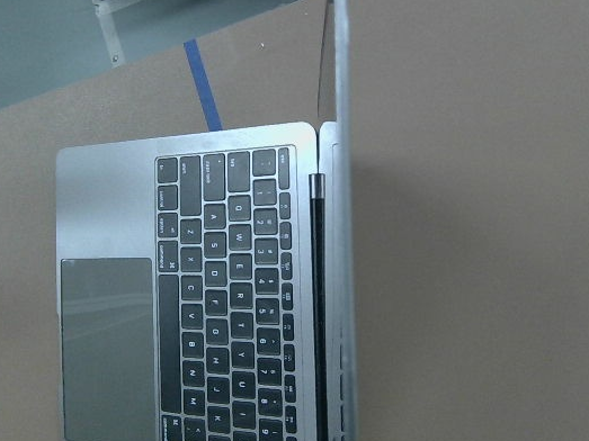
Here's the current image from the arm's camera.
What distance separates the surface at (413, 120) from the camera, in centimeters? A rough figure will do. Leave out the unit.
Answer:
39
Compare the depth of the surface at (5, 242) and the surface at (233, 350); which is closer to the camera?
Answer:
surface at (233, 350)
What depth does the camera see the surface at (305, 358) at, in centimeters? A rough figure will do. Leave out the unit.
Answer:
30
